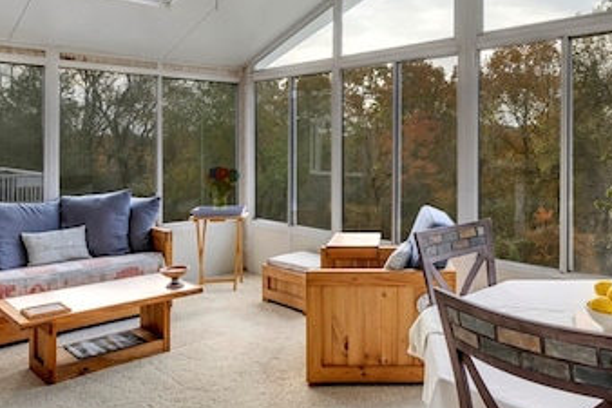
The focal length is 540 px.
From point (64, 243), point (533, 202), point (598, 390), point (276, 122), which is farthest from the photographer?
point (276, 122)

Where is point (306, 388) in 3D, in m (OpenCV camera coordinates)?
(0.03, 1.07, 3.33)

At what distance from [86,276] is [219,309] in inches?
43.1

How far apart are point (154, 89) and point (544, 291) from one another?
4.67m

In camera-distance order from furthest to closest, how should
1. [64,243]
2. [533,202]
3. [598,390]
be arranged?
[64,243] > [533,202] > [598,390]

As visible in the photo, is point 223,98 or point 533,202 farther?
point 223,98

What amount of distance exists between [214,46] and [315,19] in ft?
3.62

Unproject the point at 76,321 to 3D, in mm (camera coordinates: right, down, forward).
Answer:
(-1346, 686, 3610)

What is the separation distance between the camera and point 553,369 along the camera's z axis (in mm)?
1096

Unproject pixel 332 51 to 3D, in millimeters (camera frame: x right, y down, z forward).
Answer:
(268, -1493, 5173)

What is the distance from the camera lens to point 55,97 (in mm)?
5229

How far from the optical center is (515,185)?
3.77 meters

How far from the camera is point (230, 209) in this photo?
5.59m

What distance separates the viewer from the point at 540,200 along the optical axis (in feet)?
11.9

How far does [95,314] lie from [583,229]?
313 cm

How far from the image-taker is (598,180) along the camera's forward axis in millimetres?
3279

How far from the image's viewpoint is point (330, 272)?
10.8 ft

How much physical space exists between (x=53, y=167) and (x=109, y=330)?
1.70 m

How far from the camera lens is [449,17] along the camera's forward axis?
4084mm

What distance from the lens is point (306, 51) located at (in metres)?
5.49

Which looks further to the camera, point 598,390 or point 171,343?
point 171,343

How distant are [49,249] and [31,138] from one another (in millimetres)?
1151

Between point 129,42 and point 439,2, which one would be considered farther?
point 129,42
